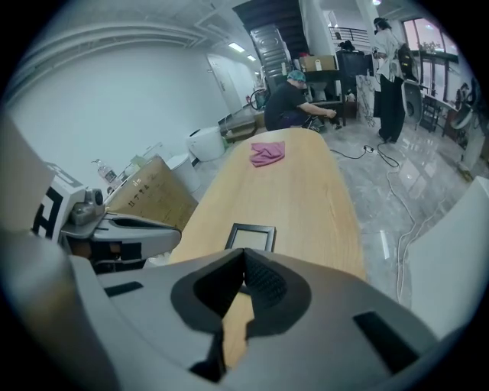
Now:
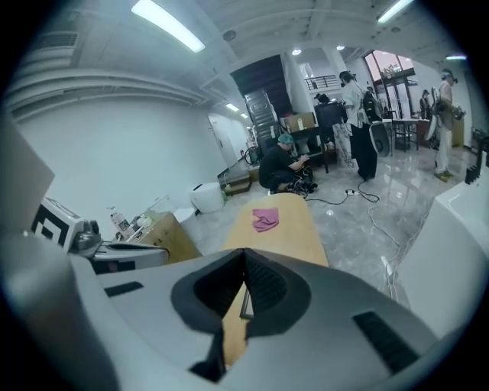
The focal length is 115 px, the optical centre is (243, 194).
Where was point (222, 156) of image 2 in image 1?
[224, 100]
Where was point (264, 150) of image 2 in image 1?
[272, 89]
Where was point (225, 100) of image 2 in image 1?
[227, 39]
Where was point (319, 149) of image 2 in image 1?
[338, 98]
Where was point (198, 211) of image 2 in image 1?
[197, 159]
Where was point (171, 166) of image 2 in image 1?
[164, 112]
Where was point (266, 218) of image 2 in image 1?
[268, 151]
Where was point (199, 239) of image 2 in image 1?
[196, 187]
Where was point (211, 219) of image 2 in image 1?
[210, 167]
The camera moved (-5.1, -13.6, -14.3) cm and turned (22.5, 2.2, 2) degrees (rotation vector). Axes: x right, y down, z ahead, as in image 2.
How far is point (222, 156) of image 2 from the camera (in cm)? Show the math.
Same point in image 1: (224, 100)
Lens distortion: too large to triangulate
Estimated depth ≈ 370.2 cm
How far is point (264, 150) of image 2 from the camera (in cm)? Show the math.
Same point in image 1: (272, 89)
Lens distortion: too large to triangulate
Estimated depth ≈ 254.8 cm
